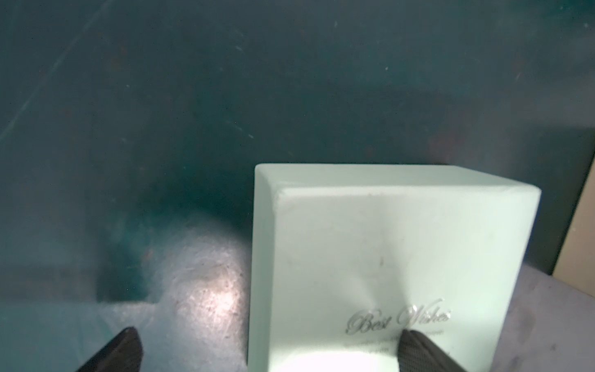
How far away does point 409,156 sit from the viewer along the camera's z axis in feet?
0.396

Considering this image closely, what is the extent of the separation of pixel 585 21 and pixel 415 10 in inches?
3.27

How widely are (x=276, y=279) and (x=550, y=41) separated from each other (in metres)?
0.148

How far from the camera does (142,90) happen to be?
3.35 inches

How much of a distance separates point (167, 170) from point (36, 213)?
44mm

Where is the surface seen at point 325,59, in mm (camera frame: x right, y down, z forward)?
(10, -42, 101)

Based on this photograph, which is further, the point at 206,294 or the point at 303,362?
the point at 206,294

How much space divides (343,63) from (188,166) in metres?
0.066

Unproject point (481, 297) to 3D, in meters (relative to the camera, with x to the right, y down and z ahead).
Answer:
(0.064, 0.036, 0.101)

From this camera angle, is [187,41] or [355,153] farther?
[355,153]

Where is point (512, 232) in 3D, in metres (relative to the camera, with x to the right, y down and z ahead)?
(0.071, 0.015, 0.098)

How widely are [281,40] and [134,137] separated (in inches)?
2.29

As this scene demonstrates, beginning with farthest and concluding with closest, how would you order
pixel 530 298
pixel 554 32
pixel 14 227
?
pixel 530 298 → pixel 554 32 → pixel 14 227

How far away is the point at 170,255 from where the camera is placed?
0.100 meters

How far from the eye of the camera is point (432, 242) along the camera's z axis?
0.089 meters

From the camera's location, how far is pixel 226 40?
89mm

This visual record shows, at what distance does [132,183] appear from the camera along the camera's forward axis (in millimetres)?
90

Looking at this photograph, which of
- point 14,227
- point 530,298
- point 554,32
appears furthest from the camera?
point 530,298

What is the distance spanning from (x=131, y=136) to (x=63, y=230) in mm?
39

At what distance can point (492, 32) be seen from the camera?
0.389 ft

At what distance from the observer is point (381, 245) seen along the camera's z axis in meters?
0.084

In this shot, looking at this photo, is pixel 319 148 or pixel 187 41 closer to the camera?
pixel 187 41

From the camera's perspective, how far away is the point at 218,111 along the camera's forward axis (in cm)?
9.4
